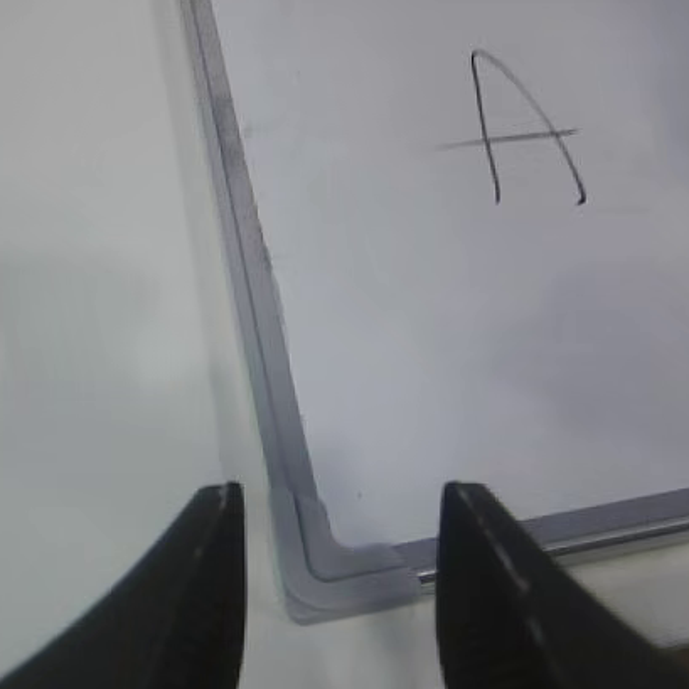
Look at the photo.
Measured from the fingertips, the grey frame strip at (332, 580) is 22 cm away.
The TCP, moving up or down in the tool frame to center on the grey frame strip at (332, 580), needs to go 14 cm down.
